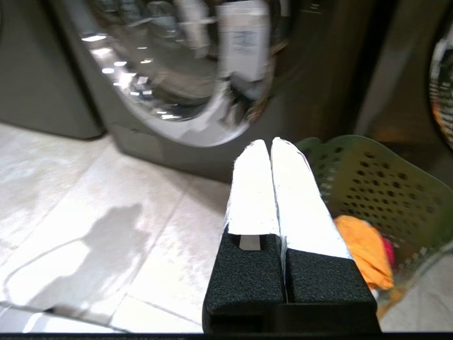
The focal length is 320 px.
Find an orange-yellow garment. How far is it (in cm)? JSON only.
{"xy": [361, 236], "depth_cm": 74.7}
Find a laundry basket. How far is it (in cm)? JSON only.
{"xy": [374, 187], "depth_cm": 74.3}
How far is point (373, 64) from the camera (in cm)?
60.7
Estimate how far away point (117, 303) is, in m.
0.760
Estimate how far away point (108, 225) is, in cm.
90.0
